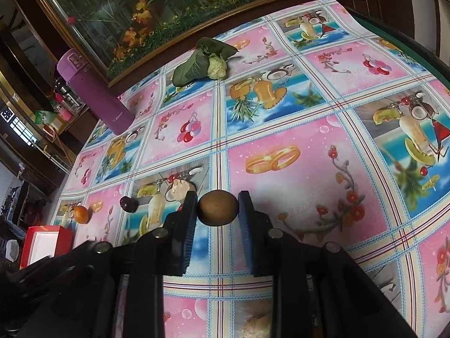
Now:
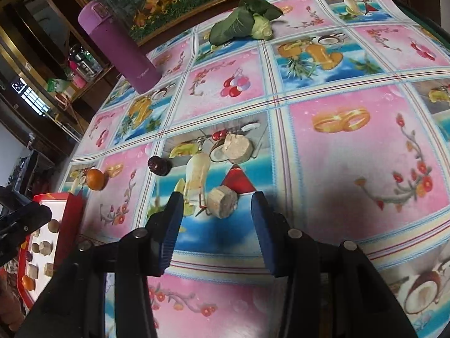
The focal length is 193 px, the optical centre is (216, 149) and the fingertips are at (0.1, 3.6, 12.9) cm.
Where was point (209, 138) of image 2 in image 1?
[165, 181]
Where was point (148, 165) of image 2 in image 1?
[120, 204]
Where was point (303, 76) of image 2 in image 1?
[245, 118]
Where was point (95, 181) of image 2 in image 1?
[81, 216]
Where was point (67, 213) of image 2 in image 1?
[59, 244]
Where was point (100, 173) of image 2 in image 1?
[84, 209]
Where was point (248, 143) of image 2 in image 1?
[189, 187]
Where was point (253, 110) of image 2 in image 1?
[199, 155]
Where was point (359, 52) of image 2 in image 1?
[304, 83]
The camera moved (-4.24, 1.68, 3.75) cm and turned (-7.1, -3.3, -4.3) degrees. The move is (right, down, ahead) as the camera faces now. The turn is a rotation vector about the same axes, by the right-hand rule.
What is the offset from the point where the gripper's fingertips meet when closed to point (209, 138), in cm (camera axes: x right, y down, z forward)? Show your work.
Match in image 1: (165, 181)
Lens distortion: too large to triangulate
Estimated depth ≈ 19.4 cm
Right of the camera = (x − centre x) × depth ÷ focal length = (209 − 216) × 19.4 ÷ 193 = -0.7 cm
Down from the camera = (y − centre y) × depth ÷ focal length = (138 − 149) × 19.4 ÷ 193 = -1.1 cm
Offset = (right, down, depth) − fingertips = (-0.7, -1.1, 19.4) − (0.1, 3.6, 12.9) = (-0.8, -4.7, 6.5) cm
Between the fingers? no
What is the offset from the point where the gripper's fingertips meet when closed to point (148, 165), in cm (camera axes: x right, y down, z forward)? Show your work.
Match in image 1: (120, 204)
Lens distortion: too large to triangulate
Estimated depth ≈ 19.3 cm
Right of the camera ≈ -7.0 cm
Down from the camera ≈ 1.7 cm
Offset = (right, down, depth) − fingertips = (-7.0, 1.7, 19.3) − (0.1, 3.6, 12.9) = (-7.1, -1.9, 6.4) cm
Between the fingers? no
